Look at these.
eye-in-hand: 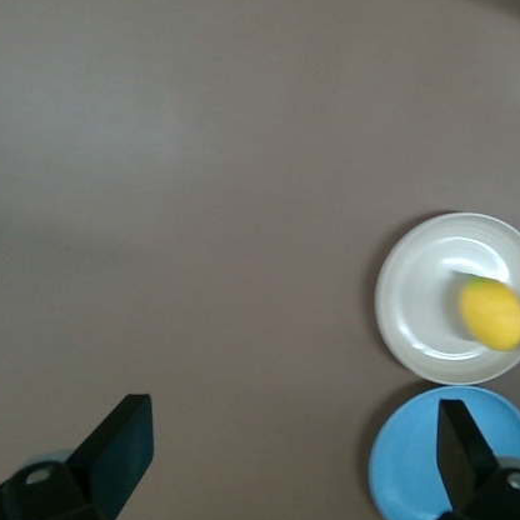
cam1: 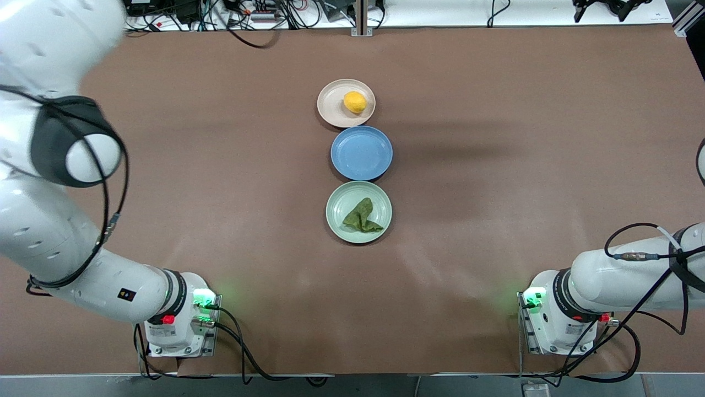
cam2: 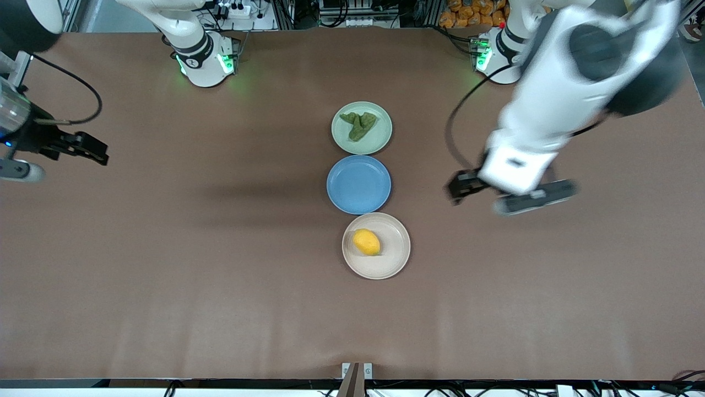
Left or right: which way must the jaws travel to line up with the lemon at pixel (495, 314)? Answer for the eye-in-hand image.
right

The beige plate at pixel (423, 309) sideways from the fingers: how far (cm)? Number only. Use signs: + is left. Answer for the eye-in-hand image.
-12.1

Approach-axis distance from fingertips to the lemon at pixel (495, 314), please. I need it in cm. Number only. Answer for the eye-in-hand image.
34.3

